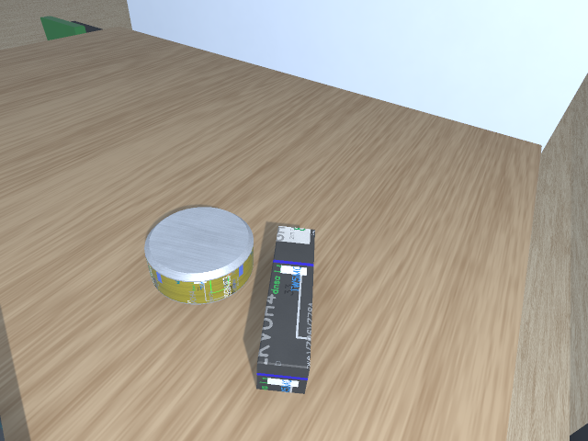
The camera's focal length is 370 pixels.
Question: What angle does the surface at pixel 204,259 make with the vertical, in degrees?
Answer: 90

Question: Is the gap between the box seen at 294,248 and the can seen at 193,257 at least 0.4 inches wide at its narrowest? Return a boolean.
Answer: True

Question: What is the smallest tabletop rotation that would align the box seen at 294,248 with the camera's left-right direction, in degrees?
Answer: 86

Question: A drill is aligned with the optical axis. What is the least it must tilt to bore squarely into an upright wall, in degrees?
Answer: 40

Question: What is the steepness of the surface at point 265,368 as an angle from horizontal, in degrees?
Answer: 89

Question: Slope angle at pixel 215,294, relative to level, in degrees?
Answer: 90

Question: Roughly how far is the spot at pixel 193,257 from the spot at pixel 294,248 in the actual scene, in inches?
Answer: 3.1

